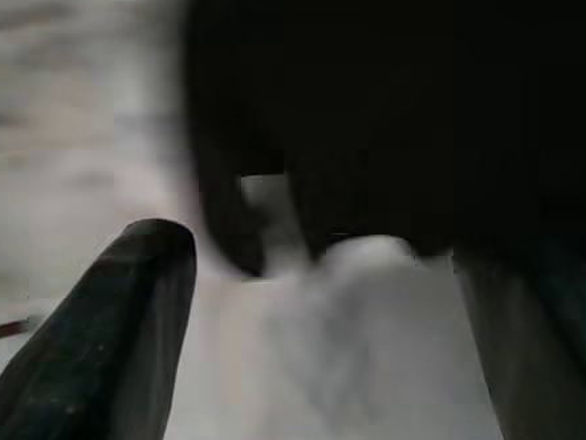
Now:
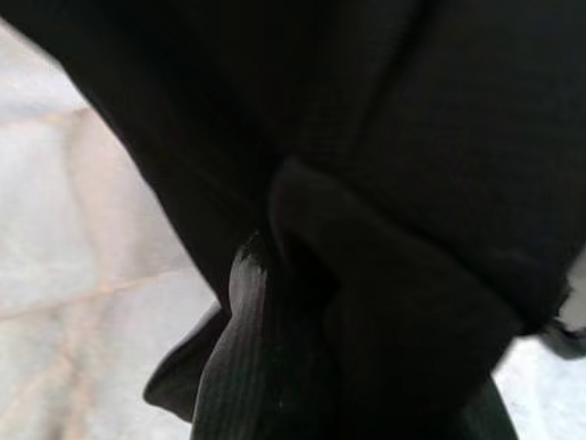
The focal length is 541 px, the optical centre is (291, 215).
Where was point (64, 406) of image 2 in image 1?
out of view
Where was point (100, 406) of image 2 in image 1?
out of view
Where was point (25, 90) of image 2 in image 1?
hidden
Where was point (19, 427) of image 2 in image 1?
out of view
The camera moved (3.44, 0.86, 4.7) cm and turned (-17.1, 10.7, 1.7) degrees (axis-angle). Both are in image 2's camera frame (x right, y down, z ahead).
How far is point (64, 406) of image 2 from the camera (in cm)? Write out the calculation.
Same point in image 1: out of view, so can't triangulate
Depth ≈ 69.1 cm
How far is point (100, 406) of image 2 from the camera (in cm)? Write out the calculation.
Same point in image 1: out of view, so can't triangulate
Depth ≈ 69.8 cm
